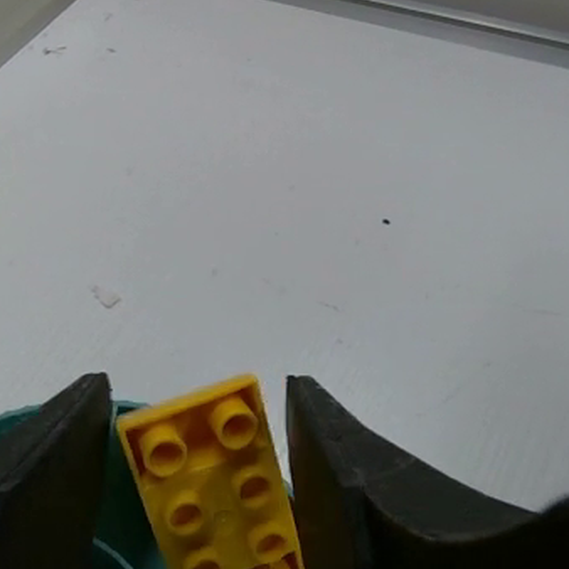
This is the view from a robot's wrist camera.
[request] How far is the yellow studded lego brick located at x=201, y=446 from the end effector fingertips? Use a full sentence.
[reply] Measured from the fingertips, the yellow studded lego brick located at x=201, y=446 is 0.016 m away.
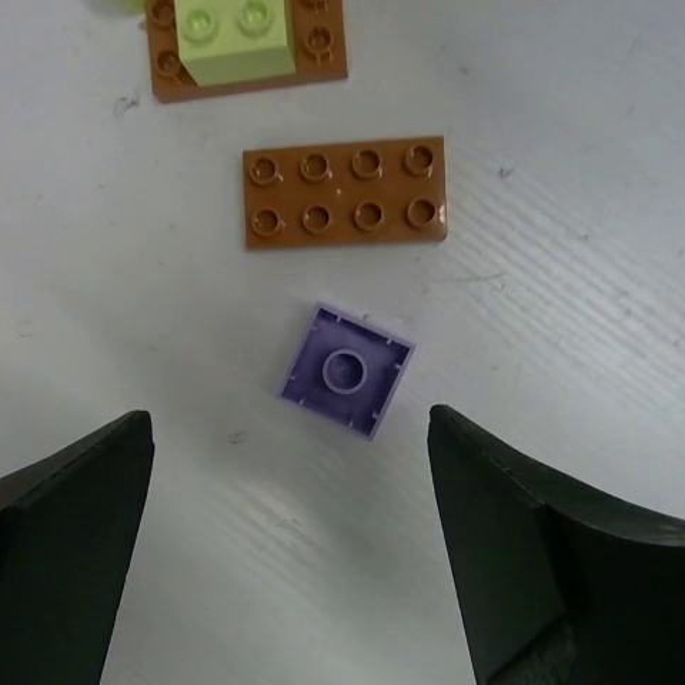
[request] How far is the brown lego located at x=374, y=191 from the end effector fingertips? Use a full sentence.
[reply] Measured from the fingertips, the brown lego located at x=374, y=191 is 0.076 m away.
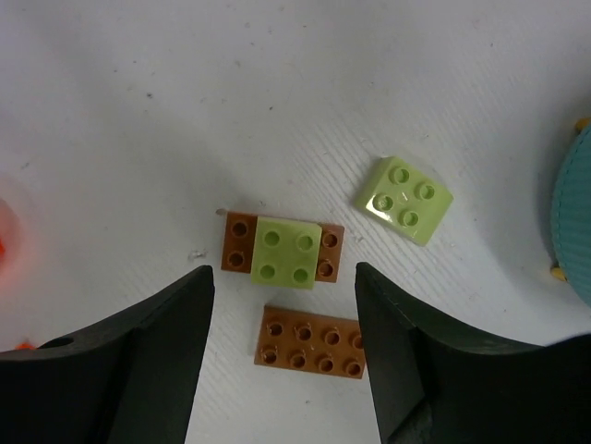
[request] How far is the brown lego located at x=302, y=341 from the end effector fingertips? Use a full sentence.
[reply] Measured from the fingertips, the brown lego located at x=302, y=341 is 0.067 m away.
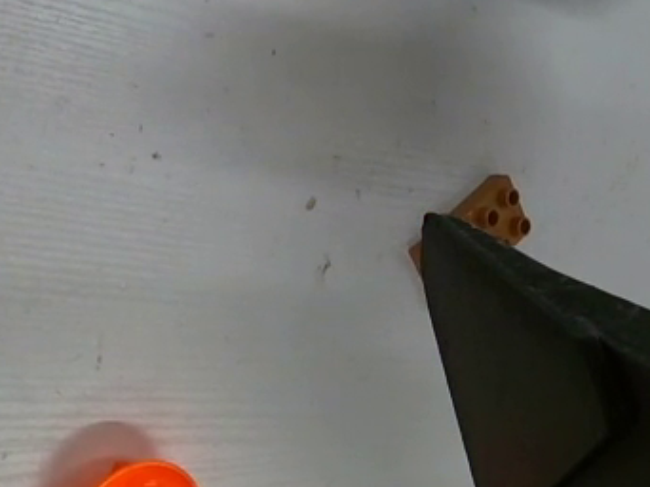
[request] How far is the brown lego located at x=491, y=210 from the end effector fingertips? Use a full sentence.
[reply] Measured from the fingertips, the brown lego located at x=491, y=210 is 0.222 m away.
